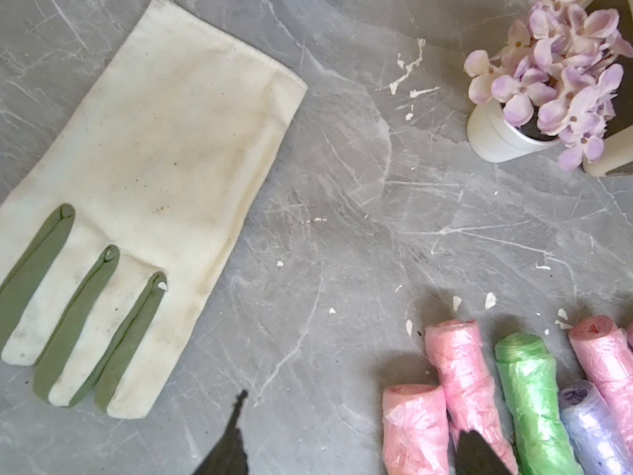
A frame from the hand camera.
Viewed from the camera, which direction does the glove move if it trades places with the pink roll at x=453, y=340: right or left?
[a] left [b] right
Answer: b
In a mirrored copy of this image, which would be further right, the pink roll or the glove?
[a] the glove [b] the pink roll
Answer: a
